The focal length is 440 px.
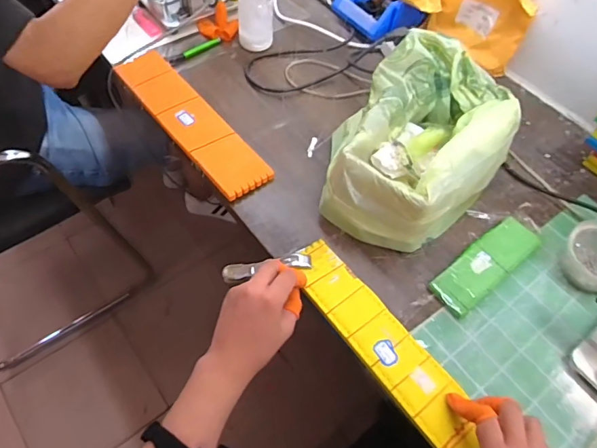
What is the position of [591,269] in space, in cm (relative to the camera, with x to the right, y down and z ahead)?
(39.6, 6.1, 59.8)

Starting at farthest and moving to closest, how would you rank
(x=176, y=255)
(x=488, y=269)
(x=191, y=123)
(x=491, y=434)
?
(x=176, y=255)
(x=191, y=123)
(x=488, y=269)
(x=491, y=434)

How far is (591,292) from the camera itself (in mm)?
580

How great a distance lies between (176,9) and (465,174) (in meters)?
0.617

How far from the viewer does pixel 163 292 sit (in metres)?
1.248

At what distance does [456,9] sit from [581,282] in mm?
524

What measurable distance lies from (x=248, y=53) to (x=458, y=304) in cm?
56.2

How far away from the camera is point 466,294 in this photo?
1.875 ft

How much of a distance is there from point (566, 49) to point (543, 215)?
0.289 meters

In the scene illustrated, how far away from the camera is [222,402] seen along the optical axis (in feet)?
1.486

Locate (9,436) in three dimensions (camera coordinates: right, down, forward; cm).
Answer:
(-68.5, 50.3, 105.2)

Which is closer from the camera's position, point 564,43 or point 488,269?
point 488,269

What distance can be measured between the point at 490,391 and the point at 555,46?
1.903ft

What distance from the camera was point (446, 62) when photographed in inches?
25.99

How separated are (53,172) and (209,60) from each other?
1.124ft

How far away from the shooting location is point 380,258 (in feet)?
1.997

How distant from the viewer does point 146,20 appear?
839mm

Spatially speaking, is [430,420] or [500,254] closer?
[430,420]

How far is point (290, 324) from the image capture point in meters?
0.512

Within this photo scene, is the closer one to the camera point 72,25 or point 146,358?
point 72,25

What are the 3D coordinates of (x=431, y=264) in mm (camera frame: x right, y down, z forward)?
(181, 55, 601)

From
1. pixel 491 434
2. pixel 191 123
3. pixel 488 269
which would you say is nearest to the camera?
pixel 491 434

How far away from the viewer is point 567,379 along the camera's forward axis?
530 mm
